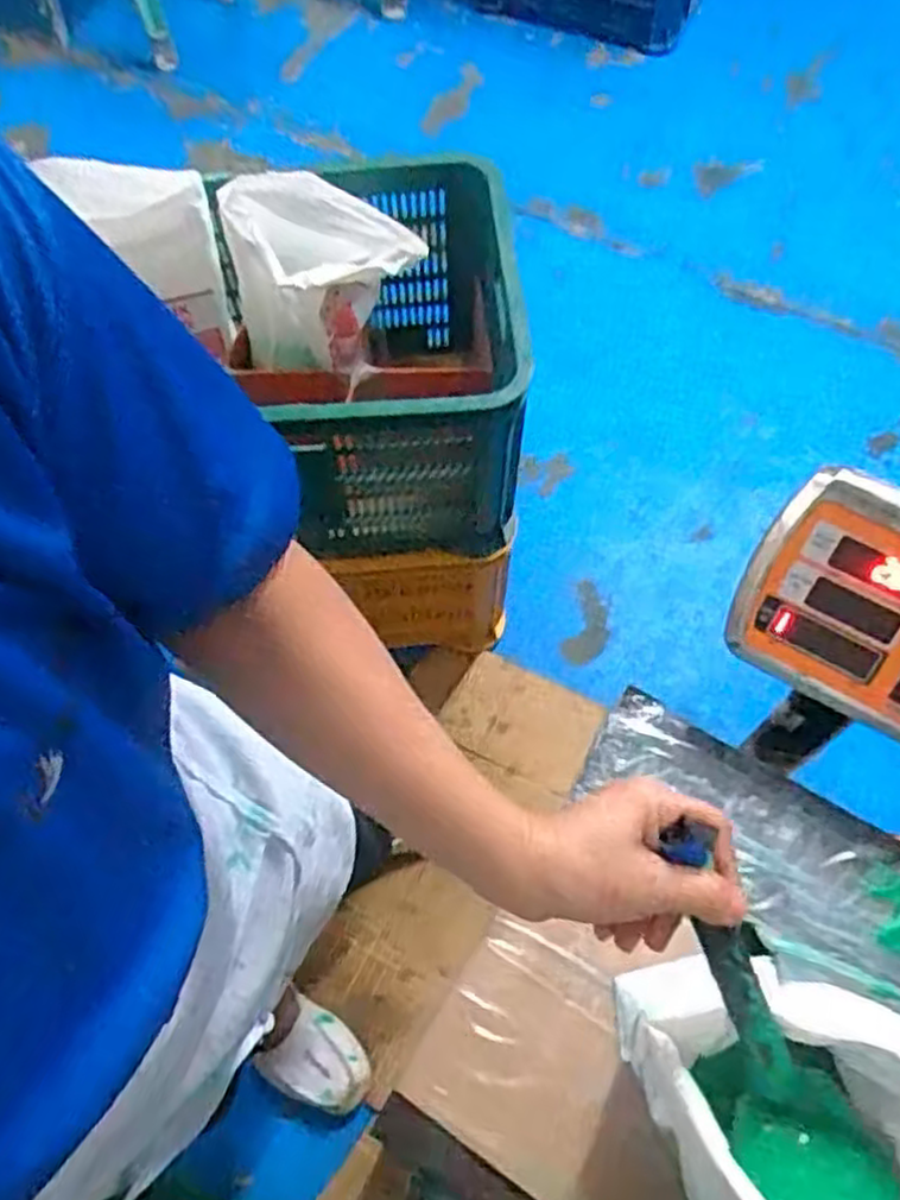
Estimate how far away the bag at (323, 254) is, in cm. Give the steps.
Edges: (229, 250), (428, 250)
Actual size: about 21.8 cm
Apparent size = 428 - 229 = 199 px
Focal length: about 870 px
Depth = focal length * actual size / apparent size = 870 * 21.8 / 199 = 95.3 cm
